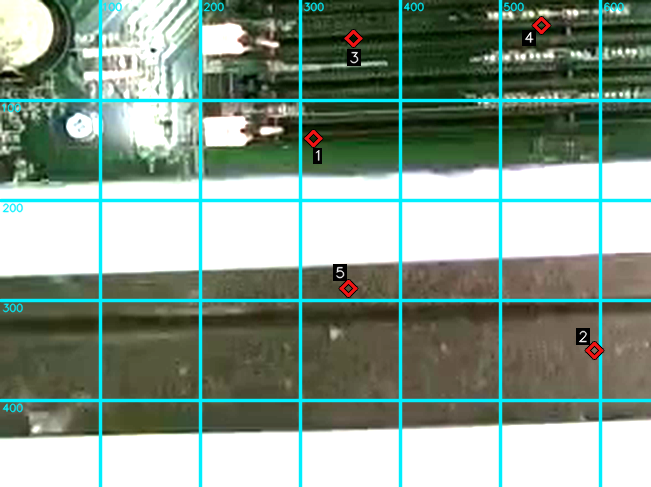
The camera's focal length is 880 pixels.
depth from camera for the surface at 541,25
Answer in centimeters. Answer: The surface at 541,25 sits about 20.0 centimetres away.
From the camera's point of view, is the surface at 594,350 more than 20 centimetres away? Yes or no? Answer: no
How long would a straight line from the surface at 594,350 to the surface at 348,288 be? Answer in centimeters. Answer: It's about 1.8 centimetres.
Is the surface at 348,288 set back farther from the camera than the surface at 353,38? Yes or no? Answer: no
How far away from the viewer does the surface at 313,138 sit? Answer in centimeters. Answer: Roughly 21.1 centimetres from the viewpoint.
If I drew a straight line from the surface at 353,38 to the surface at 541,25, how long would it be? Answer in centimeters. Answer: Roughly 4.5 centimetres in a straight line.
